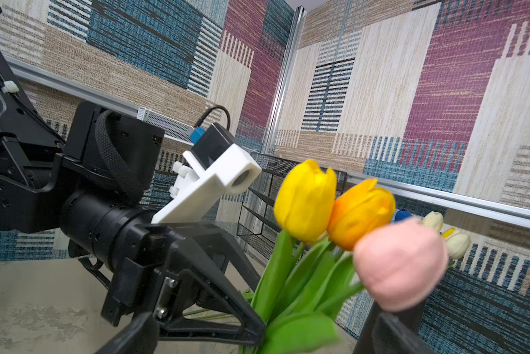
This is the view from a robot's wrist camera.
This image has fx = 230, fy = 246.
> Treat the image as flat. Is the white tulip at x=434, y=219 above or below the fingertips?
above
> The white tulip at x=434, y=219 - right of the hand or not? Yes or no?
yes
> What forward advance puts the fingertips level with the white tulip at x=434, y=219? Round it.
11 in
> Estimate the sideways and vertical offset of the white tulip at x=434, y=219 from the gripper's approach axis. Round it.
right 12 in; down 5 in
